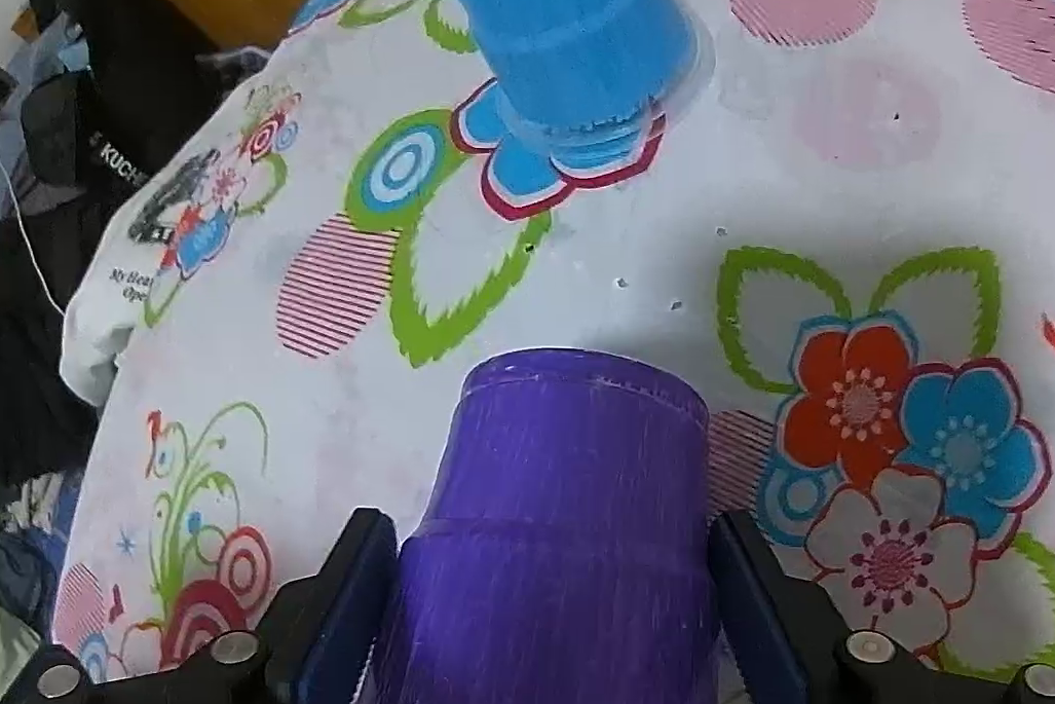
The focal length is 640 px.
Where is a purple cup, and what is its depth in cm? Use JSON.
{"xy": [556, 573], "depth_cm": 9.1}
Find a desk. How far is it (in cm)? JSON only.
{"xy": [915, 111], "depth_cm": 15.5}
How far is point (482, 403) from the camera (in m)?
0.113
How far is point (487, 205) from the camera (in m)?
0.206
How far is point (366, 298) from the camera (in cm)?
21.3
